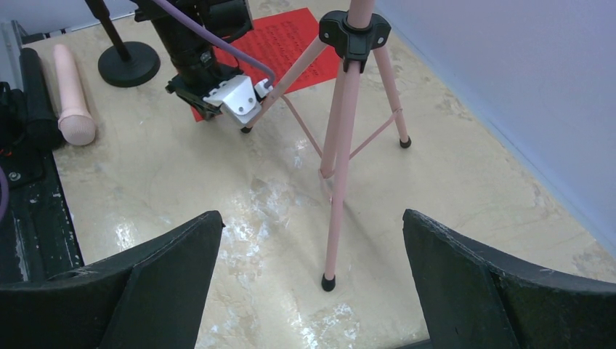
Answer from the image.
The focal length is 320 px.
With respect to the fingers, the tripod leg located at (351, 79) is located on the right.
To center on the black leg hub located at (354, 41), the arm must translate right.
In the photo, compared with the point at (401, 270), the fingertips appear higher.
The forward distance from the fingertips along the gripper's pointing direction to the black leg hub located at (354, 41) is 18 cm.
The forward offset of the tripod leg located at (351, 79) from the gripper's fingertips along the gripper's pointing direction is 17 cm.
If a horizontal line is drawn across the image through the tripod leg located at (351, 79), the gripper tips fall below it.
